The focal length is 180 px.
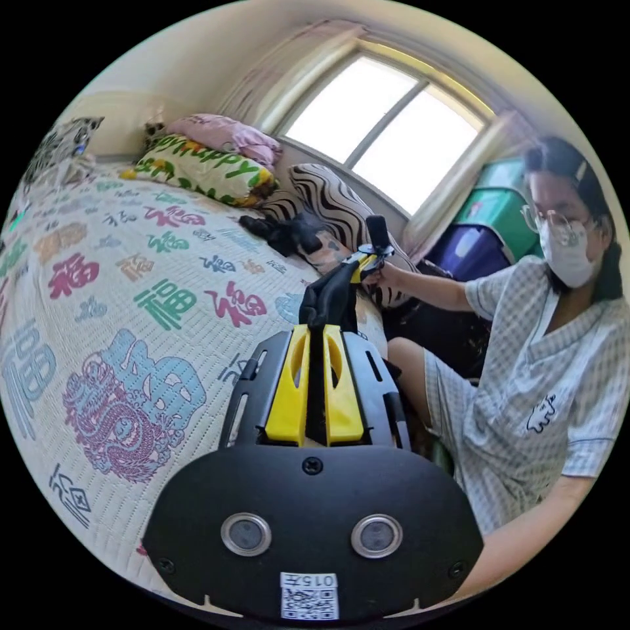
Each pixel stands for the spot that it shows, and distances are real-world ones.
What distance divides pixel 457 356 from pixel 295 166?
5.847 ft

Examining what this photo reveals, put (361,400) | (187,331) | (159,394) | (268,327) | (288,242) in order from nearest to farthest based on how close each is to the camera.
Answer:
(361,400), (159,394), (187,331), (268,327), (288,242)

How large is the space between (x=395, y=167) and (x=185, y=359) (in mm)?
2155

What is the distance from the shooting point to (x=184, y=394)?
223mm

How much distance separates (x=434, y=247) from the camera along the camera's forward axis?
120.9 centimetres

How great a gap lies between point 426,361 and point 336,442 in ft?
2.37

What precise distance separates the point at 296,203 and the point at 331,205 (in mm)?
334

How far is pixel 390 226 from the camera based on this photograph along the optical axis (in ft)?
4.61

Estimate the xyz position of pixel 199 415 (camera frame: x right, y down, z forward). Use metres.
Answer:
(-0.174, 0.138, 0.219)

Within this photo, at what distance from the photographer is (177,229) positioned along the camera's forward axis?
472 mm

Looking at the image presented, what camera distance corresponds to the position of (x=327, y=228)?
3.467 ft

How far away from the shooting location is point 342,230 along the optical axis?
1.00 m

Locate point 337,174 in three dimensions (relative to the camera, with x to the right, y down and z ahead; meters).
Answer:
(0.172, -1.285, 1.302)

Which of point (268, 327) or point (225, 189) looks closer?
point (268, 327)

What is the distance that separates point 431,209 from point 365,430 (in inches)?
68.61

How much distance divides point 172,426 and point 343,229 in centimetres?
111.6

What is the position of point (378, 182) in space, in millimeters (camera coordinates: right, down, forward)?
(596, -1361, 1440)

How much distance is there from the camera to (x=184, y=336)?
28.6cm

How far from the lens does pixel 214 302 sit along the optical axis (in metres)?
0.38

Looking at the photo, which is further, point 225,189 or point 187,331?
point 225,189

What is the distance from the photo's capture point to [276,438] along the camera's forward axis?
0.06 metres

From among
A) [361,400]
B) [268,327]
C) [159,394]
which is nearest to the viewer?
[361,400]
